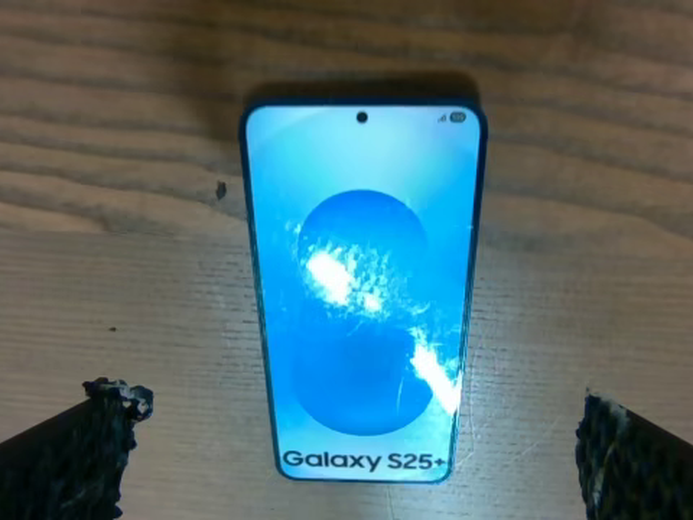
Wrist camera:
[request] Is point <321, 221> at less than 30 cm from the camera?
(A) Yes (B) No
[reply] (A) Yes
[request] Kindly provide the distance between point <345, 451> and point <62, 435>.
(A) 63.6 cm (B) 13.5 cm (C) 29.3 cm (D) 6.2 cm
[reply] (B) 13.5 cm
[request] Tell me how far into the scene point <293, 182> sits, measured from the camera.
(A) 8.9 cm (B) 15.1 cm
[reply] (B) 15.1 cm
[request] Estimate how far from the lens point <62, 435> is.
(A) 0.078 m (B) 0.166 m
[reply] (A) 0.078 m
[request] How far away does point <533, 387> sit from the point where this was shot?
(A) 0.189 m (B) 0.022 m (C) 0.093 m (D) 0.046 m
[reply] (A) 0.189 m
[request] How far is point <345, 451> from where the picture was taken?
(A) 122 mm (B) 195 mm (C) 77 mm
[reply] (B) 195 mm
